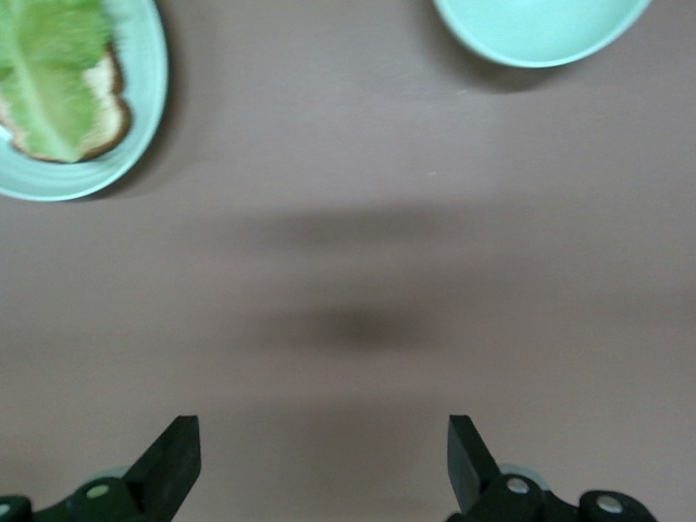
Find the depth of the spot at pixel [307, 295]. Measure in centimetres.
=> Maybe 34.6 centimetres.
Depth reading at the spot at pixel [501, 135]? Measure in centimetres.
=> The camera is 30.9 centimetres from the spot at pixel [501, 135].
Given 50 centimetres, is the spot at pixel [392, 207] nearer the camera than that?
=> yes
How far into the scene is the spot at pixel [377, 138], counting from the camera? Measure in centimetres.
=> Somewhere near 31.3 centimetres.
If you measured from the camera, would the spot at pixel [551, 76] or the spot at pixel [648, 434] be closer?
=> The spot at pixel [551, 76] sits closer.
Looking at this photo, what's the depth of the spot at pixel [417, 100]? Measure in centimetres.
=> Depth: 30.5 centimetres.
